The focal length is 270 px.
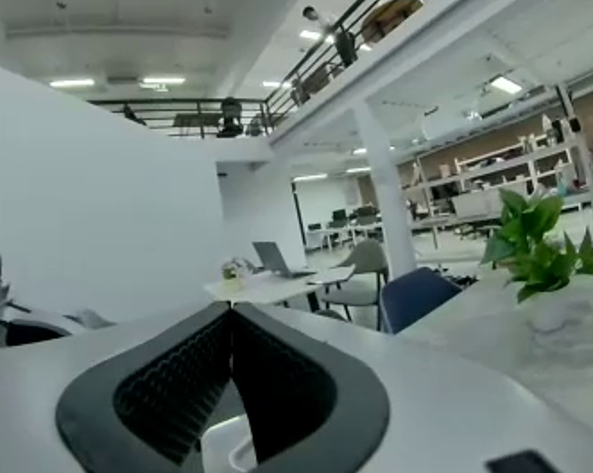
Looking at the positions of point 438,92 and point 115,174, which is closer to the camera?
point 115,174

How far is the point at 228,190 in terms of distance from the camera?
571.0 centimetres

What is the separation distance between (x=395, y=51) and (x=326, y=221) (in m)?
5.83

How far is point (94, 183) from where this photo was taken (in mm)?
2352

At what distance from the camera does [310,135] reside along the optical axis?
448.5cm

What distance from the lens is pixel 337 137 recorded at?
5.60 m

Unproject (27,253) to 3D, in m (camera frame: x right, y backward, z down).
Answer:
(-2.685, -1.968, 0.348)

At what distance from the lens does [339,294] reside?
7.670 feet

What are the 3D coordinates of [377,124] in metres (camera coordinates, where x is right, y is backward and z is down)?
(1.058, -3.227, -1.347)

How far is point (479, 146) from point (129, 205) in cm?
796.4

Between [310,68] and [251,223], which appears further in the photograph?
[251,223]

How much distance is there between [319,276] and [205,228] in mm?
1957

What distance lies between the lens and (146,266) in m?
2.74

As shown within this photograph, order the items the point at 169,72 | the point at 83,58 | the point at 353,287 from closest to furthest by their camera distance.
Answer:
1. the point at 353,287
2. the point at 83,58
3. the point at 169,72

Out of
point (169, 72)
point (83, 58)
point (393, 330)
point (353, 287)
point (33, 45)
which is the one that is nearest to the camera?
point (393, 330)

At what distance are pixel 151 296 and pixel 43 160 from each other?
6.419 feet

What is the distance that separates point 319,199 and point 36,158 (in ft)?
23.09

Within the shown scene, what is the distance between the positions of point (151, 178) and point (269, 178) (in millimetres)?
3828

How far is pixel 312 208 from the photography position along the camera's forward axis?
8.02 metres

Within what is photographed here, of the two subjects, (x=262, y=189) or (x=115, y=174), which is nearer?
(x=115, y=174)

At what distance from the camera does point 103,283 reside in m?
2.46

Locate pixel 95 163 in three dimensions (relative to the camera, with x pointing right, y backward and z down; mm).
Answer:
(-2176, -2346, -715)

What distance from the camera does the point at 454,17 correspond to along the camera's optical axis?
200.0 cm
